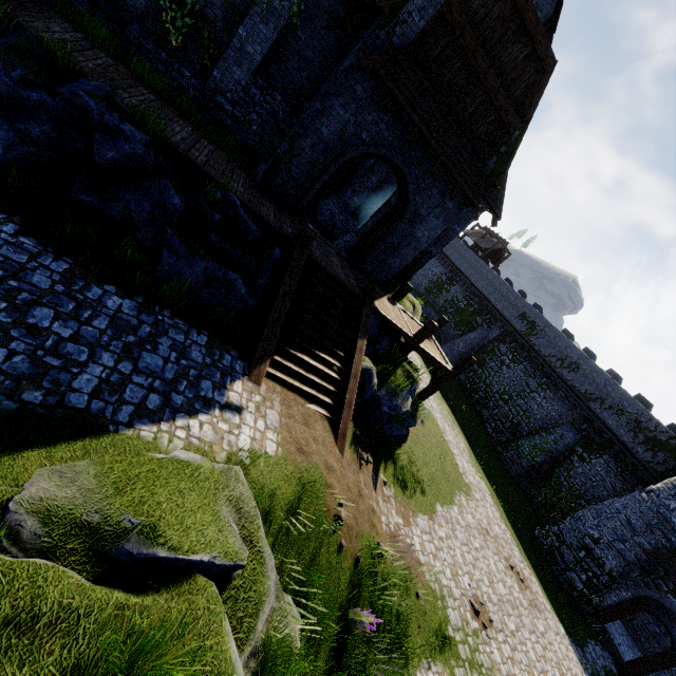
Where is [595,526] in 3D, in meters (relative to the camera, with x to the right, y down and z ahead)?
(15.08, 11.05, 19.81)

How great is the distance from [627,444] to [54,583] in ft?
101

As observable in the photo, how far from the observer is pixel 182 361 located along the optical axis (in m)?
6.64

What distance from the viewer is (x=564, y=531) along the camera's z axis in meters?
20.8

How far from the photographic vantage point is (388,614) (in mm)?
8203

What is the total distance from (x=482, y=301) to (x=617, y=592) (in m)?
27.6

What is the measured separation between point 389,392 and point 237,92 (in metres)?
11.8

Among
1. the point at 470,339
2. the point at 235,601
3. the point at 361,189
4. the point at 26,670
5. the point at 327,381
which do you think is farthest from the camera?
the point at 470,339

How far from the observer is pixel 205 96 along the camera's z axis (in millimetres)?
11859

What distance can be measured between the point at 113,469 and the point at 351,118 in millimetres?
11088

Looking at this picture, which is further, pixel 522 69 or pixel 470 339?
pixel 470 339

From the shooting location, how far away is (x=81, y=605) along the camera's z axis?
325 cm

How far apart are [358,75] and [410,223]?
198 inches

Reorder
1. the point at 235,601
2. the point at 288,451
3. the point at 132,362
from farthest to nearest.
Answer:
the point at 288,451 > the point at 132,362 > the point at 235,601

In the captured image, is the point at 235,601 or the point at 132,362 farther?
the point at 132,362

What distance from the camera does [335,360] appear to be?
1006 cm

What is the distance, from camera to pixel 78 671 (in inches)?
117

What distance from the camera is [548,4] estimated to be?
12547 millimetres

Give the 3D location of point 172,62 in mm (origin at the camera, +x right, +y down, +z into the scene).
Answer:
(-5479, -9120, 11203)

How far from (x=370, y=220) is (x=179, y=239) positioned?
1093 cm

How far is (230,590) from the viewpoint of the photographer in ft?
14.7

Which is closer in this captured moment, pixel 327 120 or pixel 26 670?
pixel 26 670

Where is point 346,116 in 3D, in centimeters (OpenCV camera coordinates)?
(28, -687, 1049)
